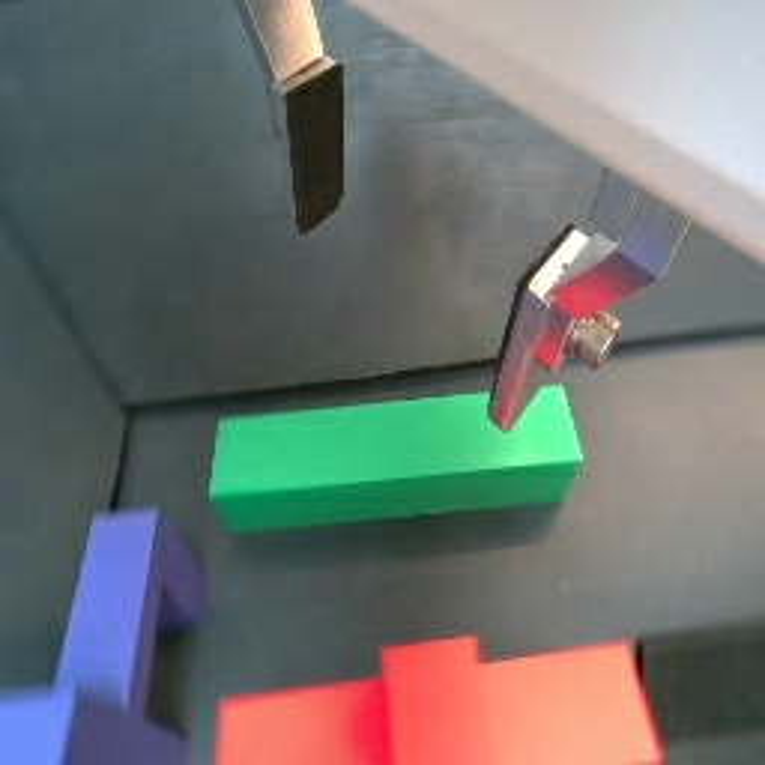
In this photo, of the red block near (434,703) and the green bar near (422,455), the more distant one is the green bar.
